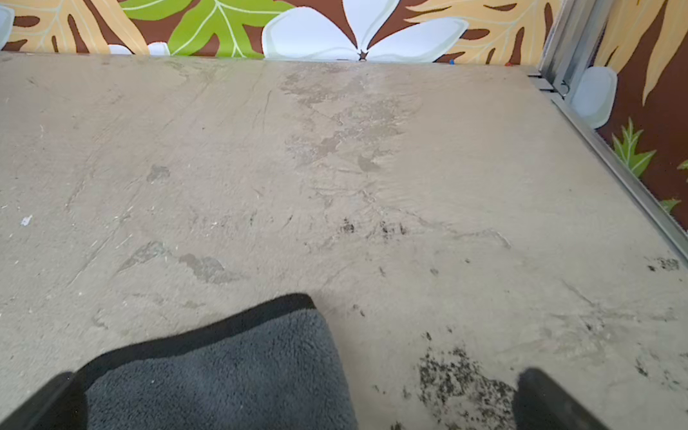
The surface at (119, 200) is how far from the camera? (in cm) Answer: The surface at (119, 200) sits about 28.0 centimetres away.
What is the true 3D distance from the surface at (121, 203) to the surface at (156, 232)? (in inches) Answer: 1.5 inches or so.
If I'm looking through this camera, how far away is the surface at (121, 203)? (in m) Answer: Depth: 0.278 metres.
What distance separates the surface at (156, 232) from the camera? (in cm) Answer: It's about 26.6 centimetres away.
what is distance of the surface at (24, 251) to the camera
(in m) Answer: Maybe 0.244 metres.
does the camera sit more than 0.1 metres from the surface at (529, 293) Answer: yes
